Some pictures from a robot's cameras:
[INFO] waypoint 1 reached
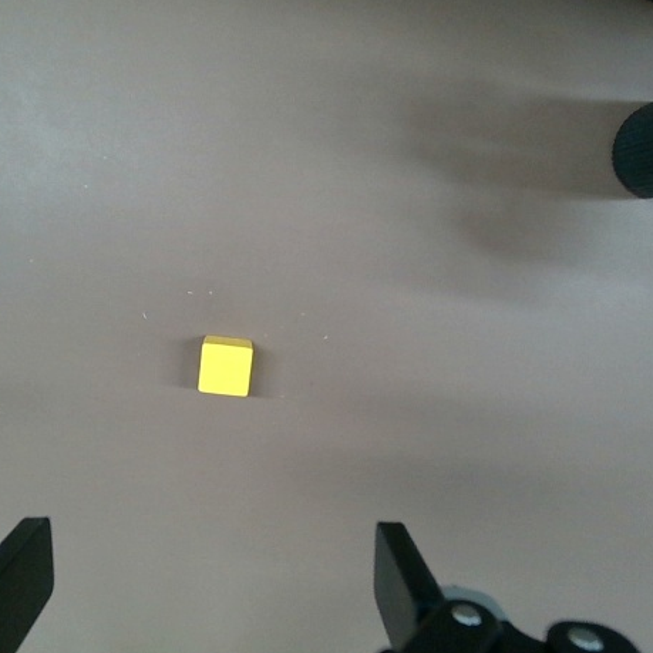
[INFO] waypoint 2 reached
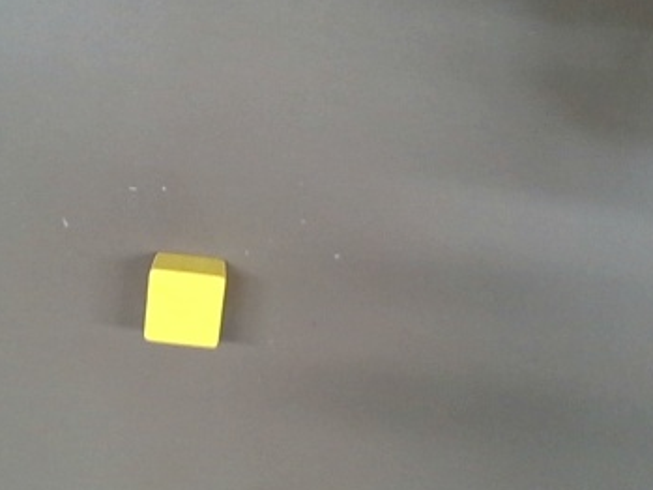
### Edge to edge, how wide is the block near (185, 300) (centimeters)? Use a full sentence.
Measured across, the block near (185, 300) comes to 5.4 centimetres.

